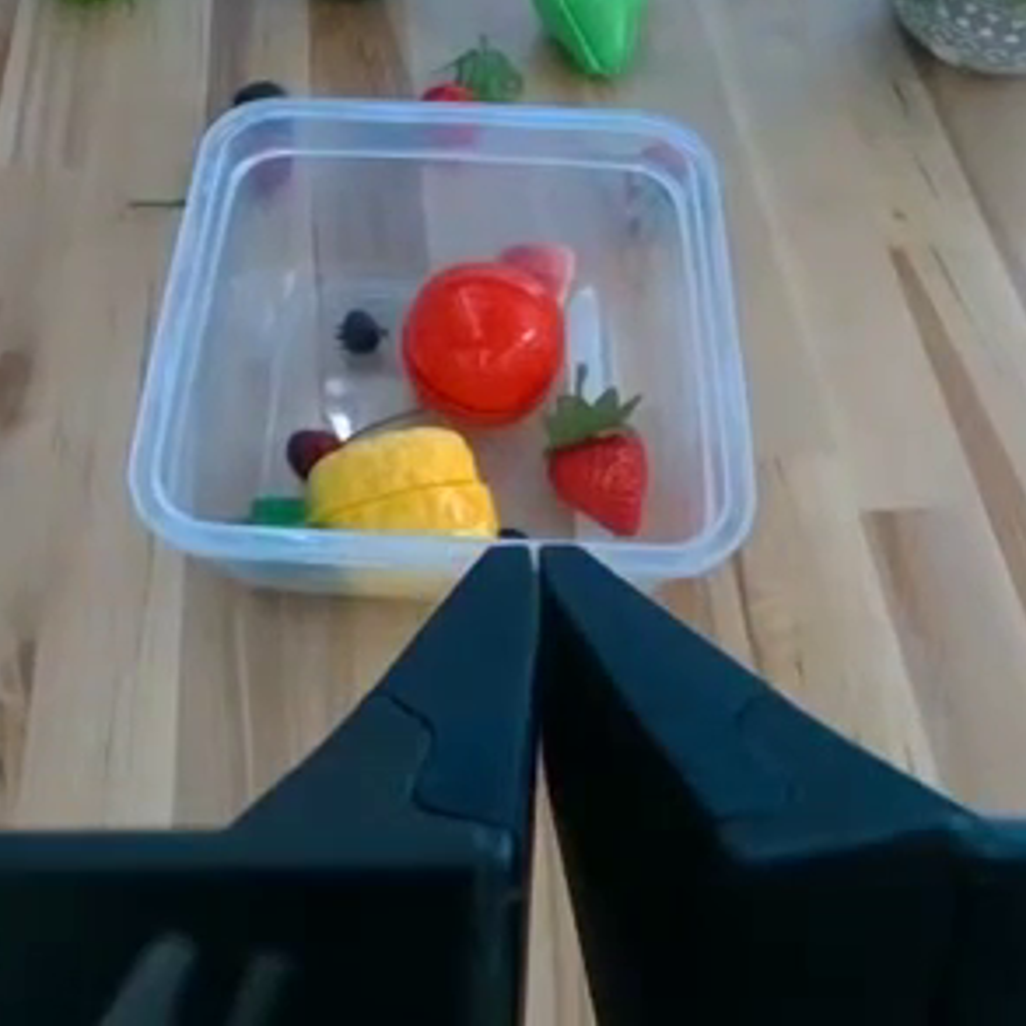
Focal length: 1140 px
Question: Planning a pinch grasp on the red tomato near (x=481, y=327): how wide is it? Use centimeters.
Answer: about 5.2 cm

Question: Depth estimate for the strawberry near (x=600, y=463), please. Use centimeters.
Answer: about 36.1 cm

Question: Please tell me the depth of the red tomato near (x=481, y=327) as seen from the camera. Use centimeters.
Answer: about 36.7 cm

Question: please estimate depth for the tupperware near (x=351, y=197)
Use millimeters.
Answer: about 412 mm

